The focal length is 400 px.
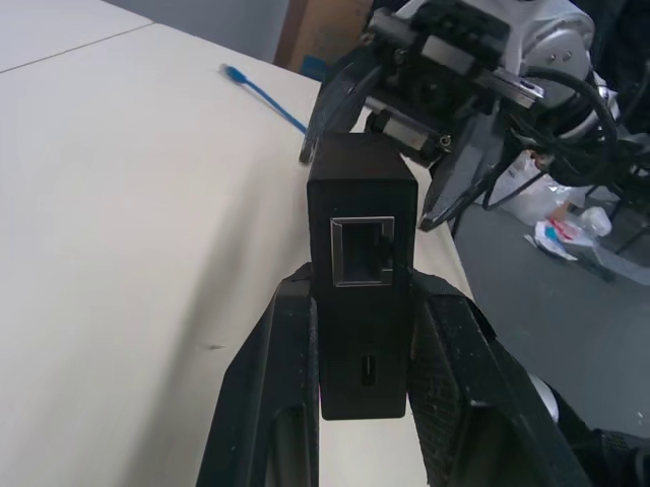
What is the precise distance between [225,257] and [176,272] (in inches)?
1.26

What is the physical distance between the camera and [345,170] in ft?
0.28

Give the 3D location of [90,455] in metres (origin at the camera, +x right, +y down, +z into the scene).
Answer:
(-0.082, 0.074, 0.139)

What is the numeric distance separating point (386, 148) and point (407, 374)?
5.5cm

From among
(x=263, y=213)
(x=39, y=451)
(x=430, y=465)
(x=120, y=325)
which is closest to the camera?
(x=430, y=465)

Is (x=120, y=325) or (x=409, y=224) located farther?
(x=120, y=325)

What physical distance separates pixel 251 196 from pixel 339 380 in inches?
8.82

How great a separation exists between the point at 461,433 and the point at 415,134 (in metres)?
0.13

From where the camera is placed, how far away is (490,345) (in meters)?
0.07

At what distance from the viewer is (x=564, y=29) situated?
220 mm

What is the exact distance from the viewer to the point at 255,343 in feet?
0.23

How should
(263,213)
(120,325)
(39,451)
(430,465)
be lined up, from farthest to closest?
1. (263,213)
2. (120,325)
3. (39,451)
4. (430,465)

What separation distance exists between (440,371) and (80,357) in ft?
0.51

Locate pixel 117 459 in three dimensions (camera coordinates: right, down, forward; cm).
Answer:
(-7.4, 7.6, 14.1)

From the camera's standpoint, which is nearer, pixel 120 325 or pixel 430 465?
pixel 430 465

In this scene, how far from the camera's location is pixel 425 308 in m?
0.08

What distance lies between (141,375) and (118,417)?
0.02 m

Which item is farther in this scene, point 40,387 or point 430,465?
point 40,387

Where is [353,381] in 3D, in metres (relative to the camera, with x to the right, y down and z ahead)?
(0.006, 0.030, 0.088)

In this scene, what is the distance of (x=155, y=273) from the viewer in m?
0.21

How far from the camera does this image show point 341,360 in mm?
86

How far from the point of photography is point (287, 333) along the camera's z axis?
7.0cm

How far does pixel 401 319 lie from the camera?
0.273 ft
